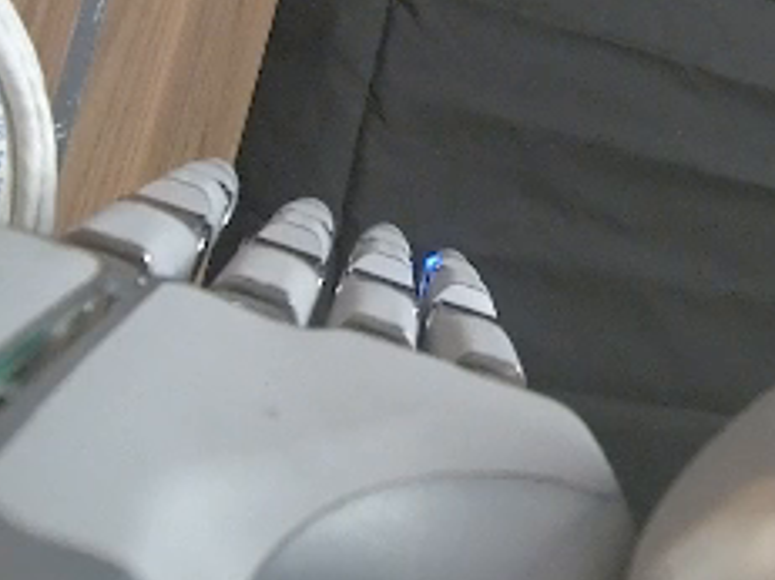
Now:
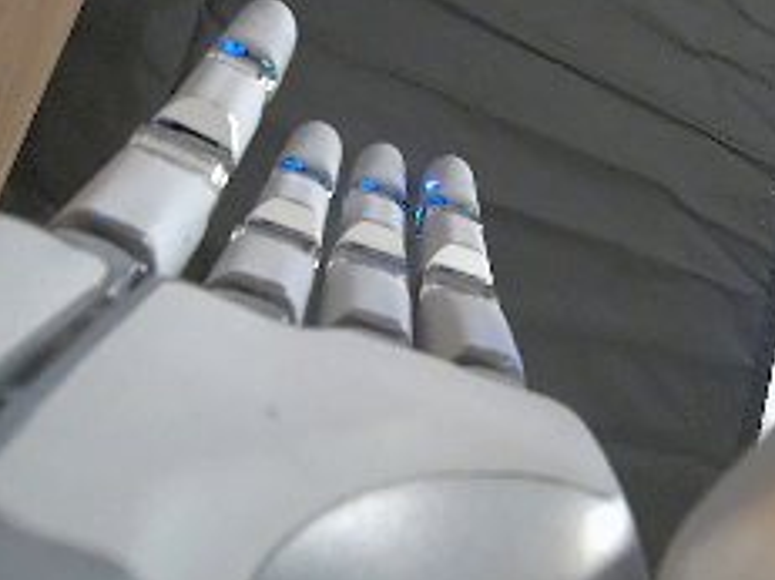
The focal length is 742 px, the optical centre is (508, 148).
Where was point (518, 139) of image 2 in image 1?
[742, 97]
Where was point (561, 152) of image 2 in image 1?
out of view
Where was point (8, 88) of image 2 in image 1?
[213, 127]
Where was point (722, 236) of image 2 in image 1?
out of view
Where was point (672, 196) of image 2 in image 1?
out of view
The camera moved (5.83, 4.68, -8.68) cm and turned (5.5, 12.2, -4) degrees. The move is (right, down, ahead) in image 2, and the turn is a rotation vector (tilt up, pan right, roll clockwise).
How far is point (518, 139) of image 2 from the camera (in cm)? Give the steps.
In image 1: (742, 97)
Lens distortion: small
Without the rotation = (742, 97) rotated by (-5.5, -12.2, 4) degrees = (577, 180)
Shift in x = 577 - 518 = 59 px
Pixels from centre = 577 - 508 = 69 px
Depth = (focal length * move right - pixels from centre * move ahead) / shift = (742 * 5.83 - 69 * (-8.68)) / 59 = (4325.86 - (-598.92)) / 59 = 4924.78 / 59 = 83.5 cm
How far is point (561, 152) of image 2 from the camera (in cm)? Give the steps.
In image 1: out of view, so can't triangulate
Depth: about 85.2 cm
